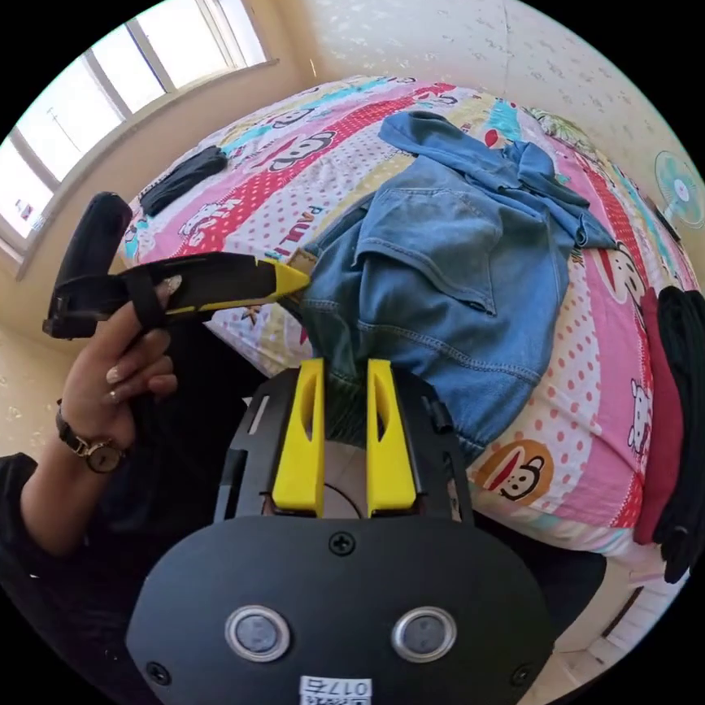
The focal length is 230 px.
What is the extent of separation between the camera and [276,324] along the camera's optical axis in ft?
0.65

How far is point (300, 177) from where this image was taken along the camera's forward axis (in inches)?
10.73

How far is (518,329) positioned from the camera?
0.14 metres

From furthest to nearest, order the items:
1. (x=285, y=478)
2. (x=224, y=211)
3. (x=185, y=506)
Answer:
(x=224, y=211)
(x=185, y=506)
(x=285, y=478)

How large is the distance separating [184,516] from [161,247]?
1.263ft

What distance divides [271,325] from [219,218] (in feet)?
0.68

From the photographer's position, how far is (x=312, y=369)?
0.352ft

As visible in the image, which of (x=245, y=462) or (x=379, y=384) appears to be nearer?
(x=245, y=462)

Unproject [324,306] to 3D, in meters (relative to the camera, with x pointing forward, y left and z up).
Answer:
(0.132, 0.016, 0.027)

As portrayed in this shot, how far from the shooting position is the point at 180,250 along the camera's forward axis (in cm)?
24.9

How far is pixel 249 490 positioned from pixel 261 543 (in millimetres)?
20

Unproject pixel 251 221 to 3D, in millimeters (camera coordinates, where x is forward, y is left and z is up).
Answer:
(238, 120, 162)

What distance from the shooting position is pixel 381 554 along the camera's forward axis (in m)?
0.04

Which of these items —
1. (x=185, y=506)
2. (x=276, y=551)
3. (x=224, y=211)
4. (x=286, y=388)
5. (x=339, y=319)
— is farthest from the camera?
(x=224, y=211)

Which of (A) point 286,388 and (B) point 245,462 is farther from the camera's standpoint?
(A) point 286,388

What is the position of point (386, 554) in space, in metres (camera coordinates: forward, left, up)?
(0.039, -0.009, -0.046)

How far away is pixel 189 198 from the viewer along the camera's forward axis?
1.048ft

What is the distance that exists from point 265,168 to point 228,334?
327 mm

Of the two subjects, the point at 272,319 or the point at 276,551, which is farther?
the point at 272,319

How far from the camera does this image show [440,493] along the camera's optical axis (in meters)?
0.06

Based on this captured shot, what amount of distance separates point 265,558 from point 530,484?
0.19 metres

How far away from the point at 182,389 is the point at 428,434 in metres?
0.27

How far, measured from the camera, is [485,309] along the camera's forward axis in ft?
0.47
